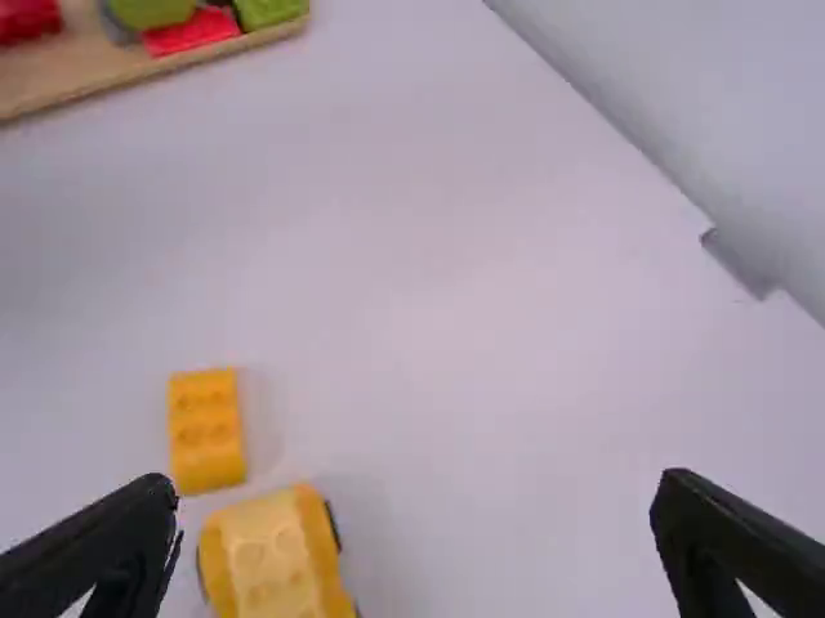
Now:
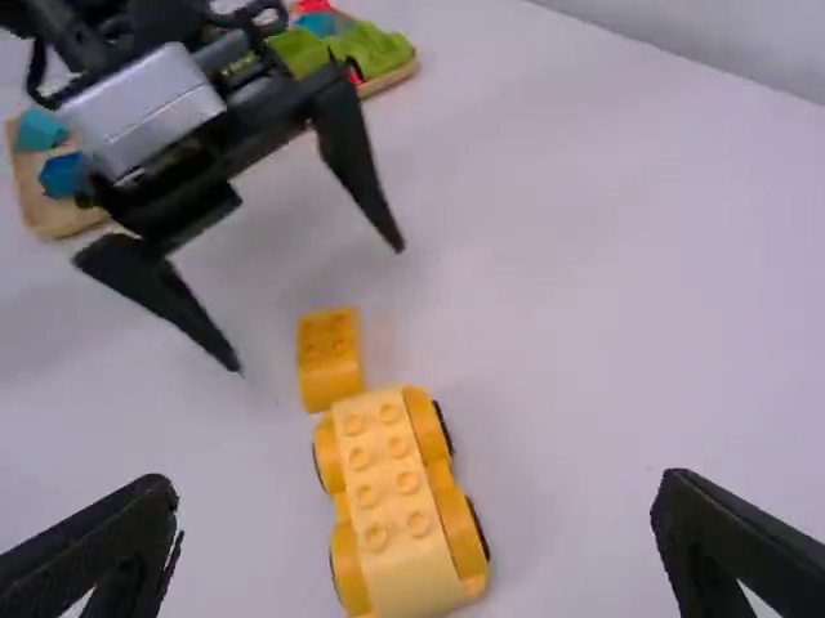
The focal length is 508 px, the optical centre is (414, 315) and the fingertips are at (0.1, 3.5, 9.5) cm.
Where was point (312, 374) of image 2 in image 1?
[188, 454]
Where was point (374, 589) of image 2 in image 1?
out of view
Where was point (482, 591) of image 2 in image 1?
out of view
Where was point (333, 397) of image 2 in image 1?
[211, 482]
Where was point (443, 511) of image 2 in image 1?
out of view
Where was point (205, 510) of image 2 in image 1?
out of view
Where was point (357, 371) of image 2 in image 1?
[239, 456]
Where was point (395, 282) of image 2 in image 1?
[271, 326]
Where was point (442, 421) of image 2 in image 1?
[334, 527]
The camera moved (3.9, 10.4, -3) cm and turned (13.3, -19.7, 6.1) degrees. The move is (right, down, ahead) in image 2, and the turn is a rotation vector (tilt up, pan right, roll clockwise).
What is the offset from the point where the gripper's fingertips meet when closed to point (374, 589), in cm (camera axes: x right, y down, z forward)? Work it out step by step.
Same point in image 1: out of view, so can't triangulate
Depth by eye: about 17.6 cm
Right of the camera = (x - centre x) * depth / focal length = (374 - 414) * 17.6 / 508 = -1.4 cm
Down from the camera = (y - centre y) * depth / focal length = (589 - 315) * 17.6 / 508 = 9.5 cm
From the fingertips = (right, down, depth) - fingertips = (-1.4, 9.5, 17.6) - (0.1, 3.5, 9.5) = (-1.5, 6.0, 8.1) cm
Between the fingers? no
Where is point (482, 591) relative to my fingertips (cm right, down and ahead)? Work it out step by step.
Same point in image 1: out of view, so can't triangulate
Depth by eye: about 18.7 cm
Right of the camera: about 2.6 cm
Down from the camera: about 10.3 cm
From the fingertips = (right, down, depth) - fingertips = (2.6, 10.3, 18.7) - (0.1, 3.5, 9.5) = (2.5, 6.8, 9.2) cm
Between the fingers? no
